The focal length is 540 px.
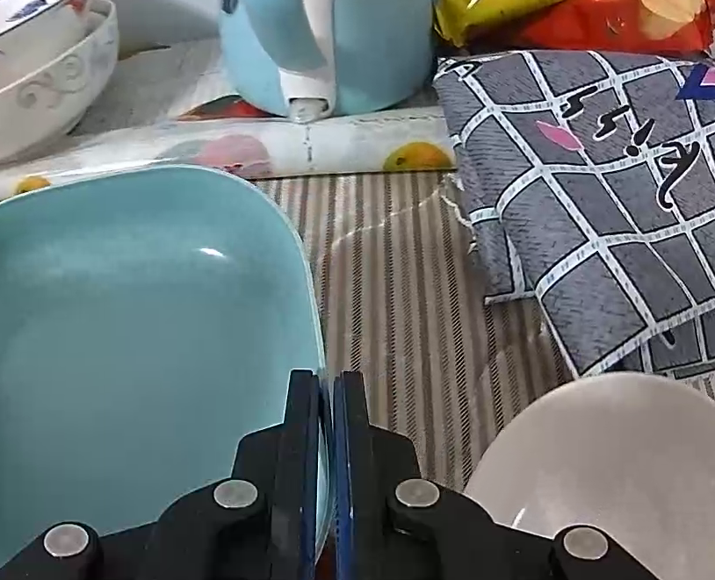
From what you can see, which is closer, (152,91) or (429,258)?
(429,258)

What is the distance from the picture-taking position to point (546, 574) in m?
0.068

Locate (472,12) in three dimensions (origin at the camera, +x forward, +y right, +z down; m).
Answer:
(0.317, 0.078, -0.181)

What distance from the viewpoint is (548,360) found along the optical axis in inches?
9.51

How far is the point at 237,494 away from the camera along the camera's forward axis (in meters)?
0.078

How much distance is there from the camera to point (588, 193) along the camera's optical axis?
22.5 centimetres

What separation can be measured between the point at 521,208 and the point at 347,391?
0.481 ft

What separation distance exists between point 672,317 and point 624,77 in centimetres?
13.6

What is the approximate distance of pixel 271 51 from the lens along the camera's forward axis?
252 mm

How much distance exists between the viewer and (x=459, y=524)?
0.241 feet

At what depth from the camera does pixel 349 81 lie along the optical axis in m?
0.303

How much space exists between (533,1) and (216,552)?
356 mm

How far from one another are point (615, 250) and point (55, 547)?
21.0 cm

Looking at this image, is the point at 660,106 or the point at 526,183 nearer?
the point at 526,183

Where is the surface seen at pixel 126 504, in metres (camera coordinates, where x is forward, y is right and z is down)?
(0.152, -0.072, 0.070)

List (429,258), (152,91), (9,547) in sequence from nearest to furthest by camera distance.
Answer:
(9,547) < (429,258) < (152,91)

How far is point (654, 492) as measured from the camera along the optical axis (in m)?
0.181

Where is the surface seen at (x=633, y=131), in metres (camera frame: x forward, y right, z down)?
(0.250, 0.147, -0.081)

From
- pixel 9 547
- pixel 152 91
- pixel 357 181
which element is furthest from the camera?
pixel 152 91

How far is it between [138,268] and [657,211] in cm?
23.6

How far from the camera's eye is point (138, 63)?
411 millimetres

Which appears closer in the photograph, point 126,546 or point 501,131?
point 126,546

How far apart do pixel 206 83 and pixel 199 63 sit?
0.118 ft
